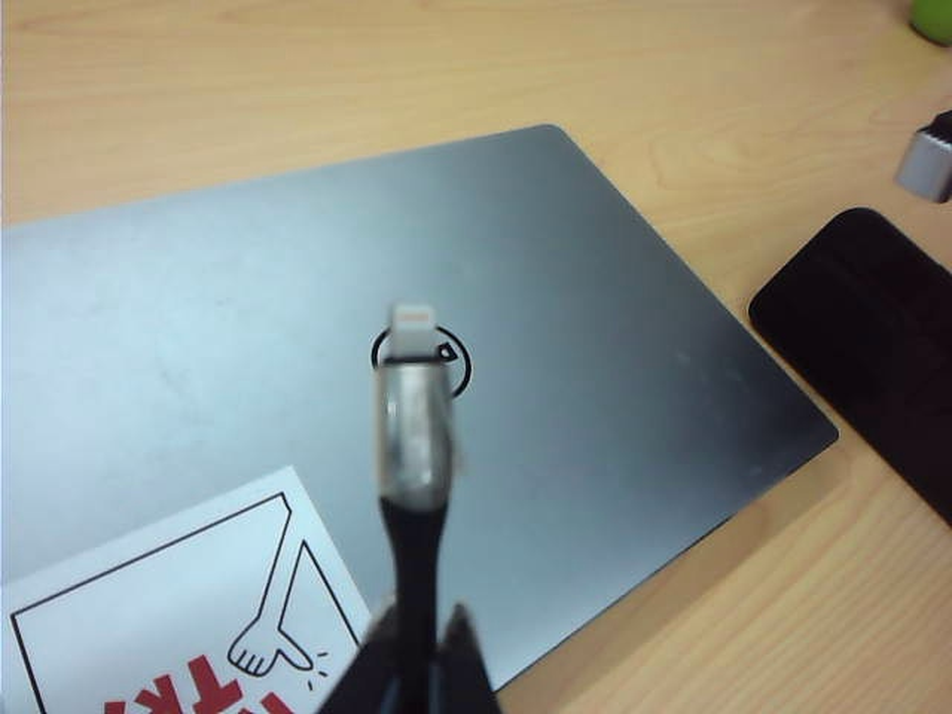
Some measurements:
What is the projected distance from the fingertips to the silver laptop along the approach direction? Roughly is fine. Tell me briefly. Still 153 mm.
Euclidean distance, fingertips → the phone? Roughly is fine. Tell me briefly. 296 mm in a straight line.
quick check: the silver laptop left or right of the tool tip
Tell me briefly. Left, judging by the image.
